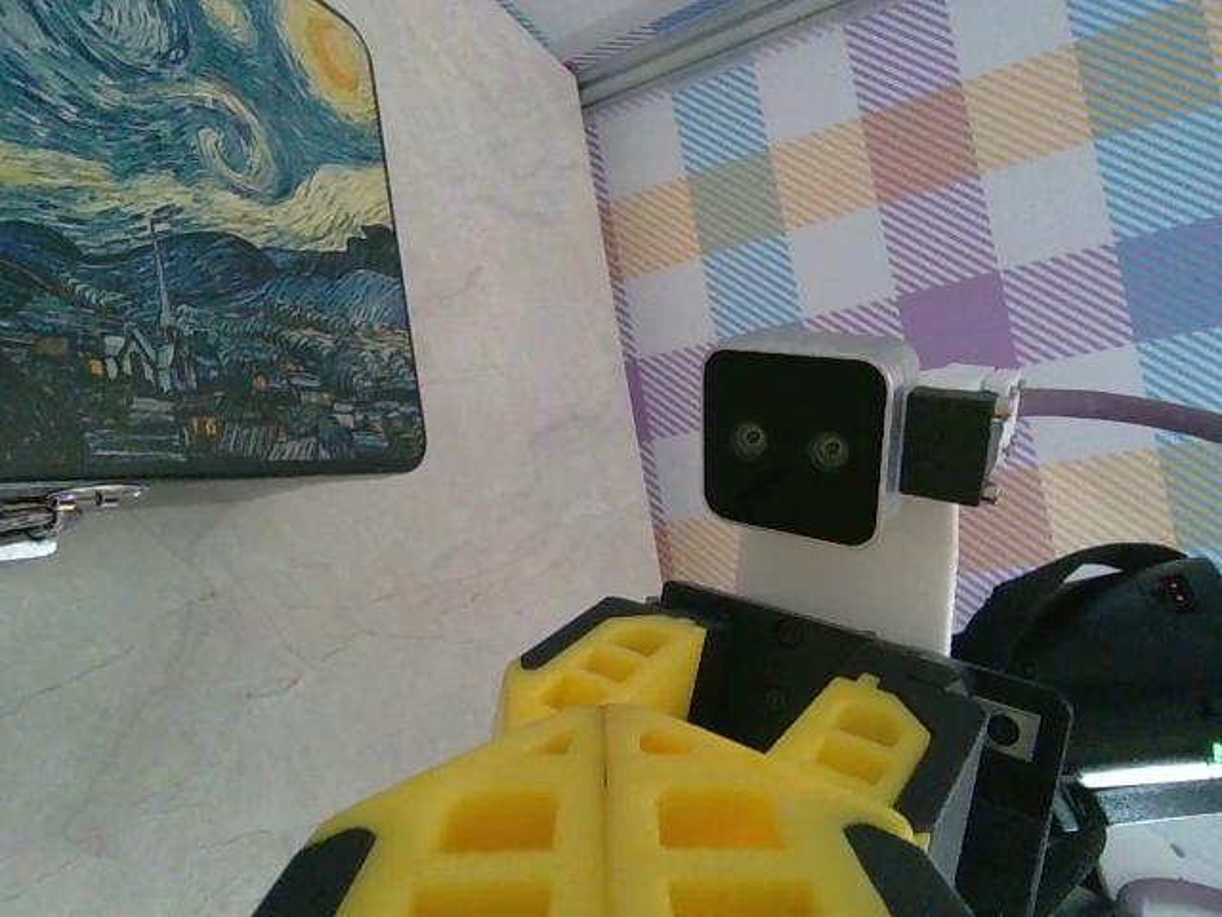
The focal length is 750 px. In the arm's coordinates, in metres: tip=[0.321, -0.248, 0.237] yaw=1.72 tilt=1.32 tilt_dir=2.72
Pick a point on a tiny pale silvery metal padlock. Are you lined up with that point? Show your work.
Tiny pale silvery metal padlock: at (67, 503)
Where the gripper would land if lowered vertically: left of the picture
Error right in the picture ≈ 0.000 m
Error up in the picture ≈ 0.064 m
Picture right, in the arm's axes = (cos(yaw), sin(yaw)) = (cos(1.72), sin(1.72)) = (-0.149, 0.989)
Picture up, in the arm's axes = (-sin(yaw), cos(yaw)) = (-0.989, -0.149)
Move = error right * picture right + error up * picture up = 0.000 * (-0.149, 0.989) + 0.064 * (-0.989, -0.149) = (-0.063, -0.010) m
Goal = tip + move = (0.321, -0.248) + (-0.063, -0.010) = (0.258, -0.258) m
Length of the move = sqrt((-0.063)^2 + (-0.010)^2) = 0.064 m
Lined up (within 0.02 m)? 0.064 >= 0.02, so no
